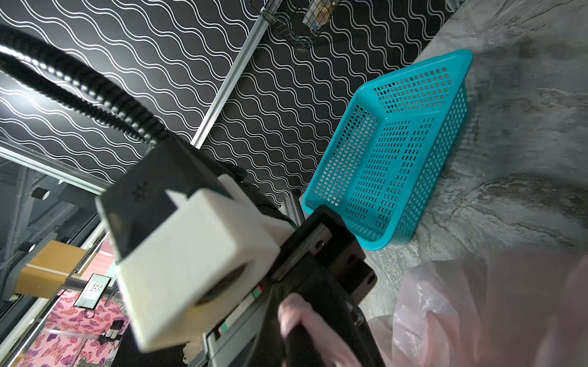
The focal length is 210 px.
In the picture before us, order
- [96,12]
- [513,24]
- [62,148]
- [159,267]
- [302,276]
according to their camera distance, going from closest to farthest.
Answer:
[159,267] → [302,276] → [513,24] → [96,12] → [62,148]

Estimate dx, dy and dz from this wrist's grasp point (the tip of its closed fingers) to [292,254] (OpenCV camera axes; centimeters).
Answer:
(0.4, -1.1, 2.2)

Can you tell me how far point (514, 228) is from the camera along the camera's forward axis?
0.280m

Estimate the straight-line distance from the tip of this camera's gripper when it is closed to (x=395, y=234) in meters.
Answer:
0.302

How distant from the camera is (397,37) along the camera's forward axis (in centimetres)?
60.1

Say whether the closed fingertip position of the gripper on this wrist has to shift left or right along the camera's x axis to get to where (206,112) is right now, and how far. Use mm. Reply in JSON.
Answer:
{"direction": "left", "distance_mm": 225}

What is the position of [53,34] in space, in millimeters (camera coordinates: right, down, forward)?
(-502, -294, 442)

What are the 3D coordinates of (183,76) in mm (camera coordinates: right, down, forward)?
(-264, -250, 534)

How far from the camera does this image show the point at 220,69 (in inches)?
21.33

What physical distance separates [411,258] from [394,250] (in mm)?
34

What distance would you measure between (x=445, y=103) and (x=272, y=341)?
15.77 inches

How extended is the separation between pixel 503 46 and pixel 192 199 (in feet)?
2.013

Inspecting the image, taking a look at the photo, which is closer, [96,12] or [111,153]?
[96,12]

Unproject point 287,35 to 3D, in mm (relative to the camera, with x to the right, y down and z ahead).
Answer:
(4, -355, 542)

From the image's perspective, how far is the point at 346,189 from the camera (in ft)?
1.826

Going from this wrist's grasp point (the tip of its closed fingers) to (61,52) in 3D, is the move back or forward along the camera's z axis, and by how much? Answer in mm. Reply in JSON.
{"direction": "back", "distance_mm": 33}

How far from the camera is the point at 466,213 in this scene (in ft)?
1.081

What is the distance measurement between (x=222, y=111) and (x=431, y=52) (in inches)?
23.12

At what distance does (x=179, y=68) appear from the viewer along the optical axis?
0.522 meters

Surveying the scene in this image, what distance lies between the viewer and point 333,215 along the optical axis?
4.93 inches

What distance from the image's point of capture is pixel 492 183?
321 millimetres

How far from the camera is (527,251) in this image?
0.260m

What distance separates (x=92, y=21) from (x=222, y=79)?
281 millimetres

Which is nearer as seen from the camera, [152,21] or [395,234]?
[395,234]

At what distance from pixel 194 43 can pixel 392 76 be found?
1.556 feet

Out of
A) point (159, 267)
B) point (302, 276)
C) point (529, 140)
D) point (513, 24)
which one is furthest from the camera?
point (513, 24)

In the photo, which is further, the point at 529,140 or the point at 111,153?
the point at 111,153
